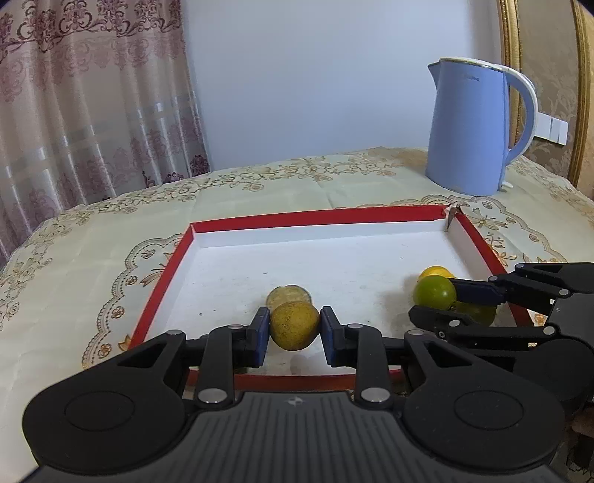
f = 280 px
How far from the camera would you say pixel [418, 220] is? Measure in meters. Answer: It's about 0.306 m away.
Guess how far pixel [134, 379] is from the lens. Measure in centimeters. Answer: About 6.0 cm.
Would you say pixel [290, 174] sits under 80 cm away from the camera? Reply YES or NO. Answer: YES.
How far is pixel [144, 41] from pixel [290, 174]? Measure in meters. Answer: About 0.923 m, straight-line.
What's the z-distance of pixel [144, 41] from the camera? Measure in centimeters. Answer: Around 74.6 cm.
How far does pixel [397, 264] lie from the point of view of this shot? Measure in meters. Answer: Roughly 0.274 m.
